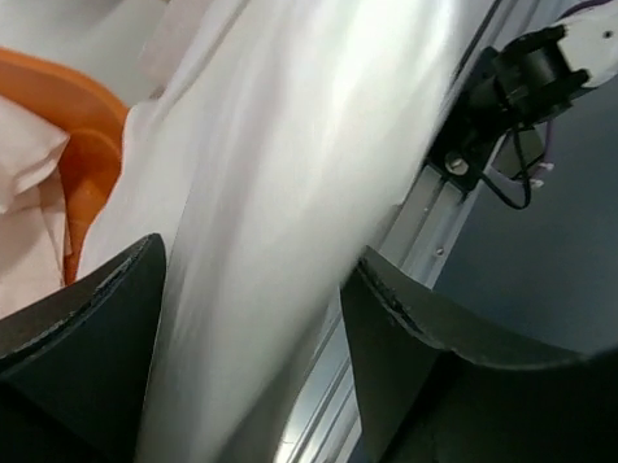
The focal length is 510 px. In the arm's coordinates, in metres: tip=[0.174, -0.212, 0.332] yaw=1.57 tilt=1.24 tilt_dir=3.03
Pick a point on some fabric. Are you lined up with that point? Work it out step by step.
Fabric: pixel (322, 114)
Going straight down, the gripper lands at: (252, 247)
Error right in the image ≈ -0.002 m
Error up in the image ≈ 0.015 m
Image right, in the arm's axes = (cos(yaw), sin(yaw)) = (cos(1.57), sin(1.57)) = (0.001, 1.000)
Image up, in the arm's axes = (-sin(yaw), cos(yaw)) = (-1.000, 0.001)
Move = error right × image right + error up × image up = -0.002 × (0.001, 1.000) + 0.015 × (-1.000, 0.001) = (-0.015, -0.002) m
Target = tip + move = (0.174, -0.212) + (-0.015, -0.002) = (0.159, -0.214) m
Length of the move = √((-0.015)² + (-0.002)²) = 0.015 m
Lined up (within 0.02 m)? 0.015 < 0.02, so yes
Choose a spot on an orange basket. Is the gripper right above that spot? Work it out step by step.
Orange basket: pixel (57, 92)
Going straight down, the gripper lands at: (252, 247)
Error right in the image ≈ -0.083 m
Error up in the image ≈ 0.127 m
Image right, in the arm's axes = (cos(yaw), sin(yaw)) = (cos(1.57), sin(1.57)) = (0.001, 1.000)
Image up, in the arm's axes = (-sin(yaw), cos(yaw)) = (-1.000, 0.001)
Move = error right × image right + error up × image up = -0.083 × (0.001, 1.000) + 0.127 × (-1.000, 0.001) = (-0.127, -0.083) m
Target = tip + move = (0.174, -0.212) + (-0.127, -0.083) = (0.047, -0.295) m
Length of the move = √((-0.127)² + (-0.083)²) = 0.152 m
Lined up (within 0.02 m)? 0.152 ≥ 0.02, so no
